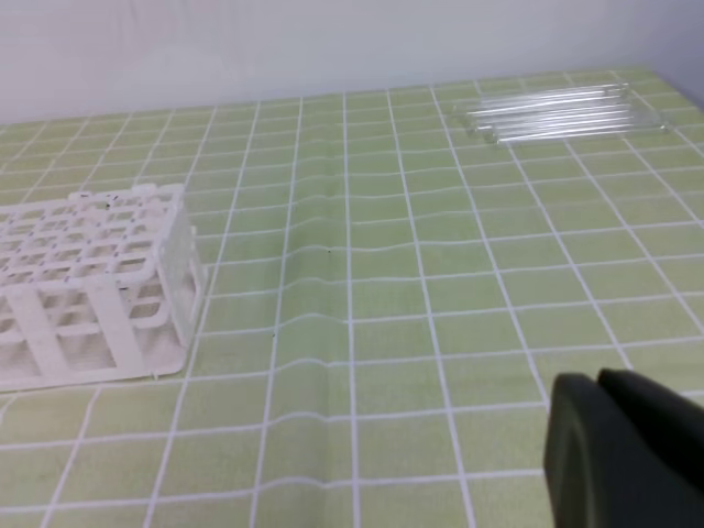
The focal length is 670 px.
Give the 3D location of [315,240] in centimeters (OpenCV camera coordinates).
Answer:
(-1.5, -2.6, 40.9)

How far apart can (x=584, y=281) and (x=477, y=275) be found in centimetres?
5.5

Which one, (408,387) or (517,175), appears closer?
(408,387)

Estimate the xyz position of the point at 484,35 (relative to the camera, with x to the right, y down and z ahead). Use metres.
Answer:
(0.138, -0.236, 0.645)

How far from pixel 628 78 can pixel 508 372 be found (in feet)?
1.39

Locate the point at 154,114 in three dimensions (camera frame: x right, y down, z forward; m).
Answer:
(-0.180, -0.163, 0.653)

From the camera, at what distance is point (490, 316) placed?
33.4cm

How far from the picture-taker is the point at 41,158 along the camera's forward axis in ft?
1.91

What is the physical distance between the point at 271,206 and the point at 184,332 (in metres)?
0.16

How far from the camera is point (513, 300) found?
0.34 metres

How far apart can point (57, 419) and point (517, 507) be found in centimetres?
19.4

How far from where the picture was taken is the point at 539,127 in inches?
20.92

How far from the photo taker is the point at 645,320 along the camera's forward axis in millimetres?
324

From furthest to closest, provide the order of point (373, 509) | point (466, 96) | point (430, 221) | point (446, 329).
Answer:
point (466, 96), point (430, 221), point (446, 329), point (373, 509)

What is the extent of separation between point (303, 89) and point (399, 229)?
0.31 m

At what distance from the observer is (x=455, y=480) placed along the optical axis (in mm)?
253

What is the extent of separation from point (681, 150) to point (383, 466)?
353 mm

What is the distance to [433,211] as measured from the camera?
430mm

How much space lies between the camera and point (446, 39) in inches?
25.44

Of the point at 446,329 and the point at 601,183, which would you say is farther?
the point at 601,183

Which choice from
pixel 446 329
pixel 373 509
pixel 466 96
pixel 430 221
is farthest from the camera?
pixel 466 96

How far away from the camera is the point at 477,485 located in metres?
0.25

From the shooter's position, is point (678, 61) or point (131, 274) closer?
point (131, 274)
